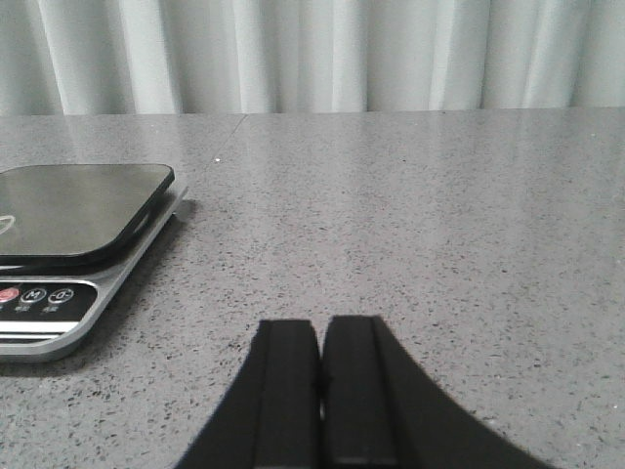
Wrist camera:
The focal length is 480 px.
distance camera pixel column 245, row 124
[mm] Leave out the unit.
639

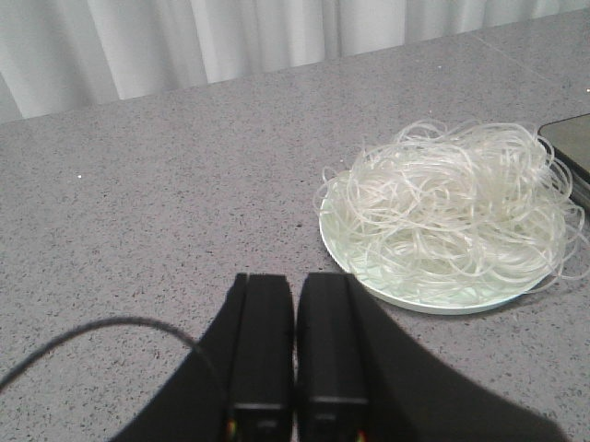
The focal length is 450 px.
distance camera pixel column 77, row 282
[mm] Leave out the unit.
383

